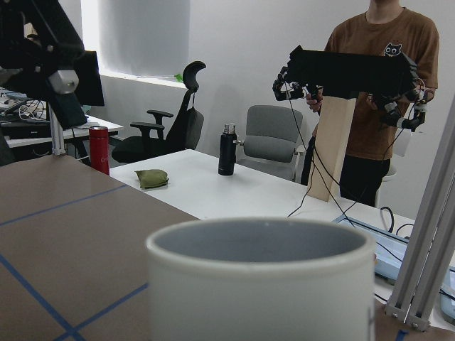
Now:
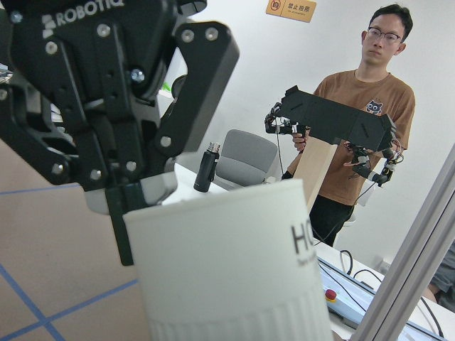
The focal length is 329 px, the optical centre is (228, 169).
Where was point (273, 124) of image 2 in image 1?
[282, 90]
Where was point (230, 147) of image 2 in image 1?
[254, 124]
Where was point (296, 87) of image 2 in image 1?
[299, 47]
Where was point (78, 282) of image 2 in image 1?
[102, 288]
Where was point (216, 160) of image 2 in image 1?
[234, 140]
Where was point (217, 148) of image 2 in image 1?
[232, 128]
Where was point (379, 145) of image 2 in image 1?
[400, 89]
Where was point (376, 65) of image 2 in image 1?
[387, 1]
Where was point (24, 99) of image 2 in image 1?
out of view
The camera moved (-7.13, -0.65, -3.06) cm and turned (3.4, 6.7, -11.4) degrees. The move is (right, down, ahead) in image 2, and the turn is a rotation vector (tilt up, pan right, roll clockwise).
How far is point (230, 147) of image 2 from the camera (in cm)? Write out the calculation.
Same point in image 1: (254, 124)
Lens distortion: small
Without the rotation = (254, 124) rotated by (-3.4, -6.7, 11.4) degrees = (222, 146)
Shift in x = 222 - 230 = -8 px, too small to triangulate
Depth by eye ≈ 270.4 cm
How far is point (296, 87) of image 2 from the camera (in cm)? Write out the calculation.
Same point in image 1: (299, 47)
Lens distortion: small
Without the rotation = (299, 47) rotated by (-3.4, -6.7, 11.4) degrees = (279, 83)
Shift in x = 279 - 296 = -17 px
Pixels from centre = 279 - 228 = 51 px
Depth = (focal length · move right - pixels from centre · move ahead) / shift = (329 · (-7.13) - 51 · (-3.06)) / (-17) = (-2345.77 - (-156.06)) / (-17) = -2189.71 / (-17) = 128.8 cm
